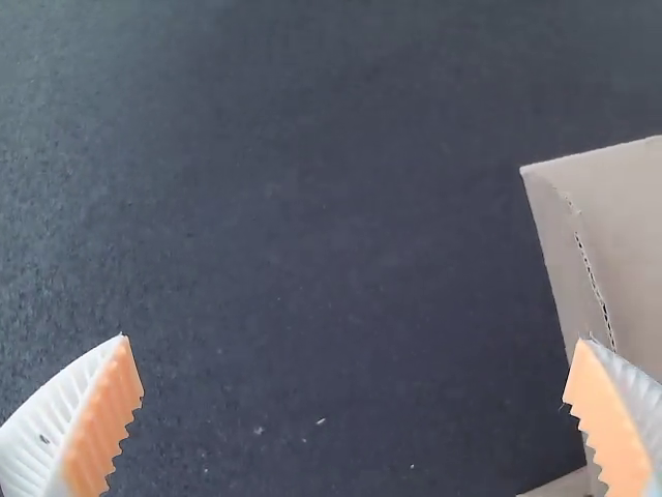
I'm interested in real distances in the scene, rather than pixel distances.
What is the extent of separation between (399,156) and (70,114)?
24.1 centimetres

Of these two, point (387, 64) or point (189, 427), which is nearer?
point (189, 427)

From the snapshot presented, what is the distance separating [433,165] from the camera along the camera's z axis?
33.7cm

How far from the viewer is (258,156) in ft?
1.11

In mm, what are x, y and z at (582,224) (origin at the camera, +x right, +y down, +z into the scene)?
(82, -13, 193)

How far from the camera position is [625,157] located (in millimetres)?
197

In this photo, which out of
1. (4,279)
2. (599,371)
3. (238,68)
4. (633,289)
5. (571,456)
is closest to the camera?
(599,371)

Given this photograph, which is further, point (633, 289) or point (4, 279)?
point (4, 279)

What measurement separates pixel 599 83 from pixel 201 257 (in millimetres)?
301

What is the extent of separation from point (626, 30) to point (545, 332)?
28.1cm

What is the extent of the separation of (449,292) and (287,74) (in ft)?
0.60

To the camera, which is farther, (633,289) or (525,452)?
(525,452)

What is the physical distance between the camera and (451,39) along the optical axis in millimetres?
379

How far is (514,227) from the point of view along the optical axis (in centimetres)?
32.1

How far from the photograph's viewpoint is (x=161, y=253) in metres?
0.32

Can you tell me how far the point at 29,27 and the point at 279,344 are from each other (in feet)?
1.29

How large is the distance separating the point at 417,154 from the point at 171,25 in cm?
22.3

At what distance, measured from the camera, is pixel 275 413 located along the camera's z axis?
0.920 feet

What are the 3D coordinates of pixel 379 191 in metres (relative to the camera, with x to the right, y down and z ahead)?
(0.013, -0.039, 0.330)

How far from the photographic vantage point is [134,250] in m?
0.32

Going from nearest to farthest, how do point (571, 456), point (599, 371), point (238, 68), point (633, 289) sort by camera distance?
point (599, 371), point (633, 289), point (571, 456), point (238, 68)

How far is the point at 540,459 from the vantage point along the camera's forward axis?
0.885 ft

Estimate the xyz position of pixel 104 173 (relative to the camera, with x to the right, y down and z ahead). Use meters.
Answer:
(-0.165, -0.056, 0.337)
